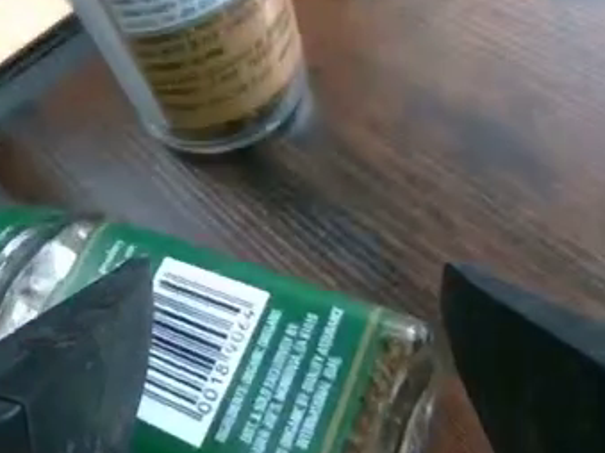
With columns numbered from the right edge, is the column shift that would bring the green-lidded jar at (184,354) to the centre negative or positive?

negative

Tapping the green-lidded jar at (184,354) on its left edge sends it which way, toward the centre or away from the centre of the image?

toward the centre

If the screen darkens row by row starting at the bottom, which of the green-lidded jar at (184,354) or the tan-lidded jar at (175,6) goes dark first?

the green-lidded jar

